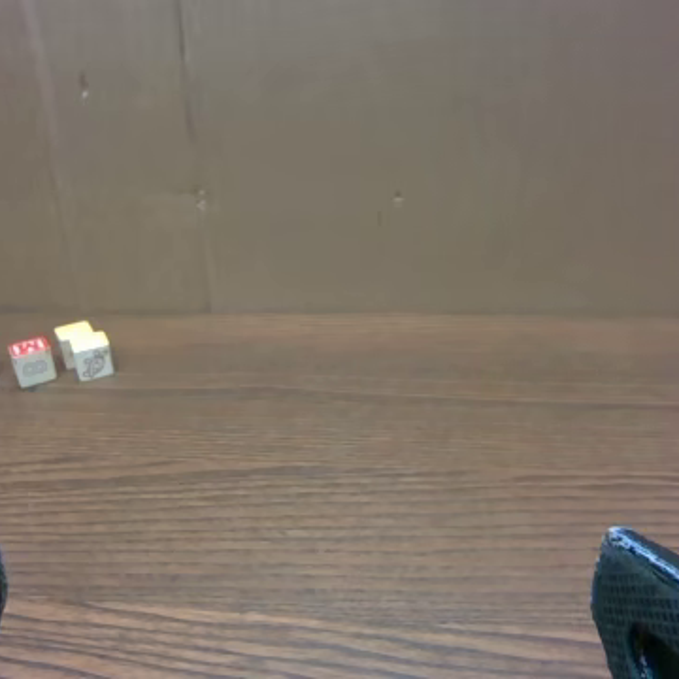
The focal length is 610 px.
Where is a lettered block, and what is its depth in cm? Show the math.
Position in the image: (29, 351)
Endpoints: (27, 339), (39, 383)
Size in the image = √((39 − 27)² + (383 − 339)²) = 46 px
True size ≈ 3.9 cm
Depth = focal length × true size ÷ size in the image = 610 × 3.9 ÷ 46 = 51.7 cm
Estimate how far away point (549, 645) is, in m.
0.279
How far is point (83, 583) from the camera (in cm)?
32.7
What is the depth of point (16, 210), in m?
0.632
